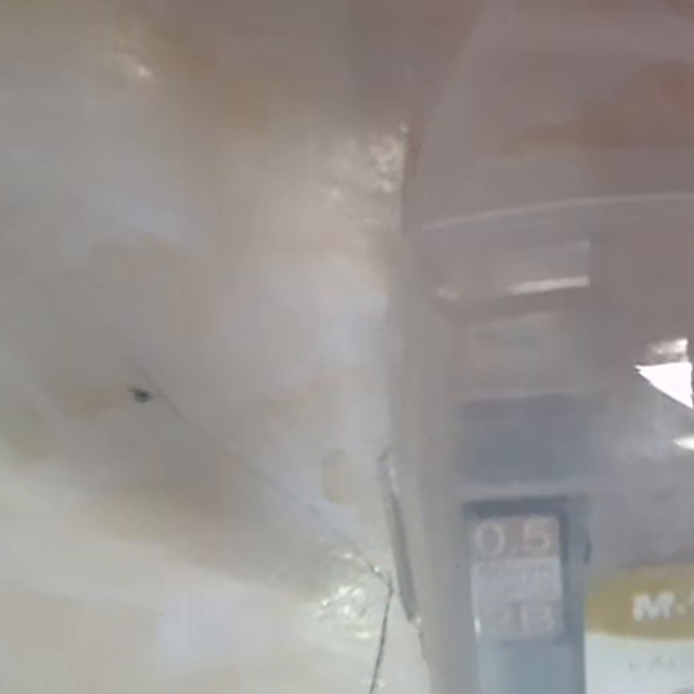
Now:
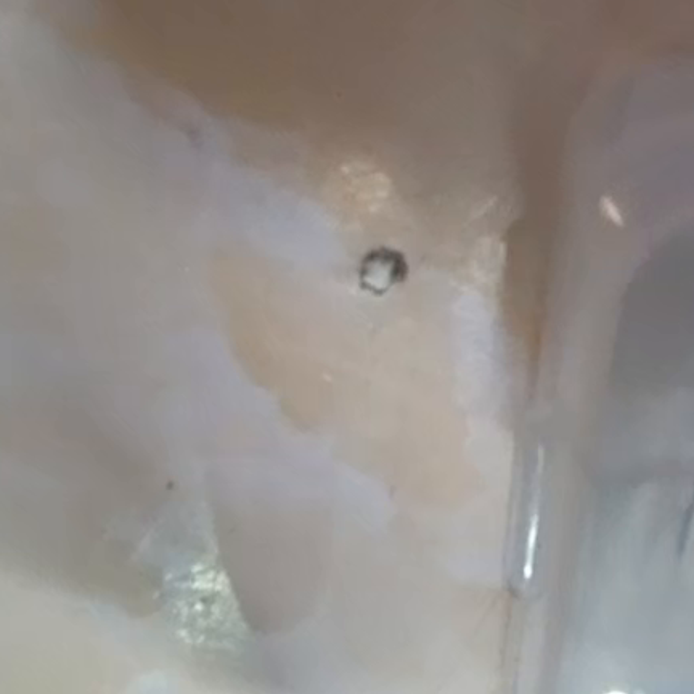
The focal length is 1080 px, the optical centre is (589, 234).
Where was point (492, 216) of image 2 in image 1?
out of view
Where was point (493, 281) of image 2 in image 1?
out of view
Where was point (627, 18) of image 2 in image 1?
out of view
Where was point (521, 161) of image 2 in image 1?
out of view
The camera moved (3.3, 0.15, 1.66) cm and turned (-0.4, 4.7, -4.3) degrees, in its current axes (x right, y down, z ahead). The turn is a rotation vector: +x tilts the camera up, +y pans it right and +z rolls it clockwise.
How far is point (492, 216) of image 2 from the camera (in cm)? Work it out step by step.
In image 1: out of view, so can't triangulate
Depth by eye ≈ 7.5 cm
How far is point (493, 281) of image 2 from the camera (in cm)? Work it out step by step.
In image 1: out of view, so can't triangulate
Depth by eye ≈ 7.9 cm
